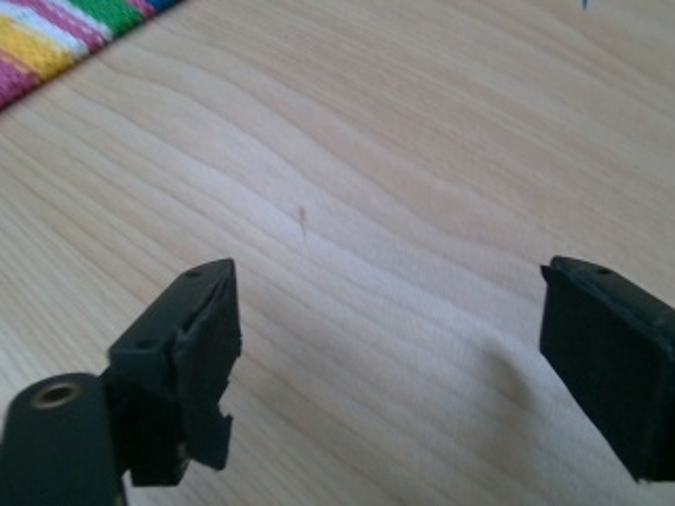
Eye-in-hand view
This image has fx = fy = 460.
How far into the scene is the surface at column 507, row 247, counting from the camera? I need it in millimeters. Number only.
129

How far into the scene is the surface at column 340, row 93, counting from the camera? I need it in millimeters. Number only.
160

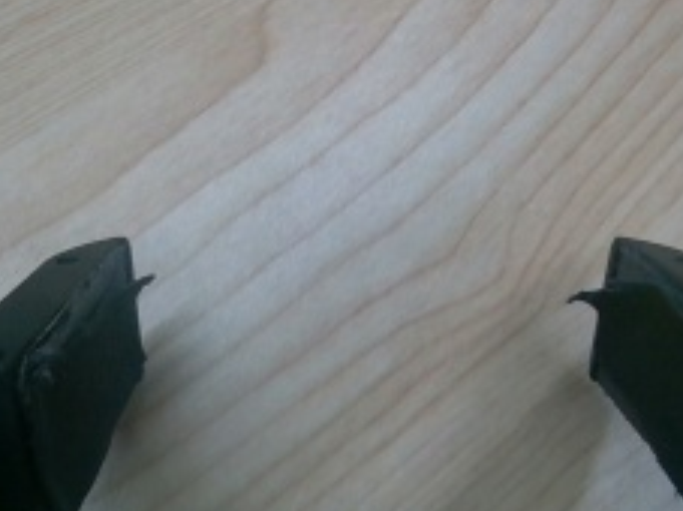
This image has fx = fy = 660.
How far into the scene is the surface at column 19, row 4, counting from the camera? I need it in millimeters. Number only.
136

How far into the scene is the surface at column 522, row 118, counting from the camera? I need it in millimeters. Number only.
132

